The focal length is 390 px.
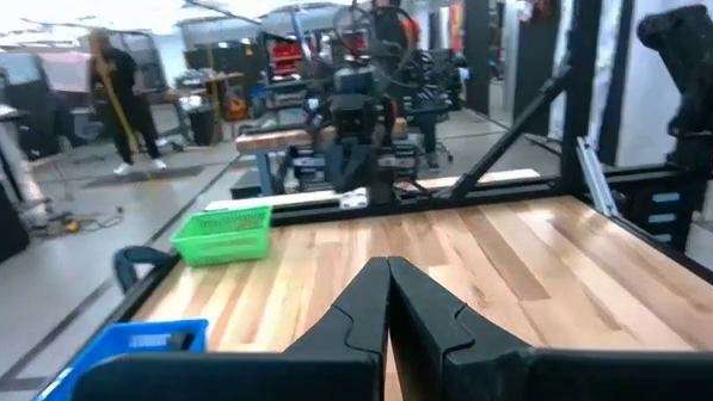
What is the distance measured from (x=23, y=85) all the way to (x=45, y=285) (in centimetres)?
261.7

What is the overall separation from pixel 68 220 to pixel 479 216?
13.315 feet

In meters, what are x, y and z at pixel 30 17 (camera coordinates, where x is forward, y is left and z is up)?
(4.102, 3.468, 1.949)

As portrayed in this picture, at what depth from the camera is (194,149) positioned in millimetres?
5497

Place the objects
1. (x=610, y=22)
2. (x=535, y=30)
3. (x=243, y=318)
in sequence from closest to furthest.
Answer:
(x=243, y=318), (x=610, y=22), (x=535, y=30)

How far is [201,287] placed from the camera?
0.57m

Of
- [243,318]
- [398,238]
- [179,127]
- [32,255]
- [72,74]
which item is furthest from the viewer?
[179,127]

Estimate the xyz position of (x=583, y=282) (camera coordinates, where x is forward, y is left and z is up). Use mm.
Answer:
(481, -285, -103)

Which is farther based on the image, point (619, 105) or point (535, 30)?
point (535, 30)

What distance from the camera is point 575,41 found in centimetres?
64.1

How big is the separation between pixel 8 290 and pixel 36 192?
1.59 m

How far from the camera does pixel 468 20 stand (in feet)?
14.76

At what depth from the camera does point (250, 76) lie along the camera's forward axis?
4.75 meters

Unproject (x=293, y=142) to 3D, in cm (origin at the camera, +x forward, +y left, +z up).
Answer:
(176.6, 28.8, 26.2)

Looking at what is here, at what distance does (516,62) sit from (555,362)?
13.969 feet

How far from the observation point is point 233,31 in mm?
4539

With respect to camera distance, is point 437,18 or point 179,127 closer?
point 437,18

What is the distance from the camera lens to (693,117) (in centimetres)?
67.7

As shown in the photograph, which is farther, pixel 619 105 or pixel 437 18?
pixel 437 18

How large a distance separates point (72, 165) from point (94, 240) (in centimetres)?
281.3

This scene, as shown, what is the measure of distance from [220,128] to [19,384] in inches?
148.48

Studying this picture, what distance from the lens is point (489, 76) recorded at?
4716 millimetres

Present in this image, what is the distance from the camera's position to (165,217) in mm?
3411
